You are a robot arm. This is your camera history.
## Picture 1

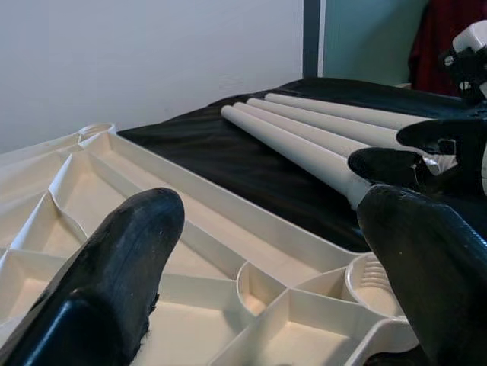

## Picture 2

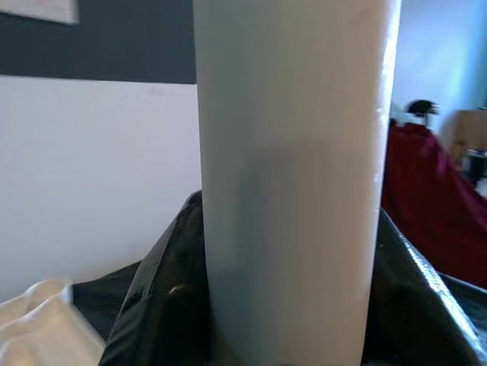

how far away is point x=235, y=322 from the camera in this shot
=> Around 2.3 inches
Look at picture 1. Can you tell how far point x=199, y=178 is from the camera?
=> Around 12.7 inches
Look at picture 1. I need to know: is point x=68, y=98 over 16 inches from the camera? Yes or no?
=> Yes
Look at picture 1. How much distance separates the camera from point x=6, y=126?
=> Around 21.1 inches
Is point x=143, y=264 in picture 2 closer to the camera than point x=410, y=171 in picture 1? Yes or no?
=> Yes
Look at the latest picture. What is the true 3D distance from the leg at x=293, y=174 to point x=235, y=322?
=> Around 1.2 inches
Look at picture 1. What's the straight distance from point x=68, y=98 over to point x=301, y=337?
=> Around 24.0 inches
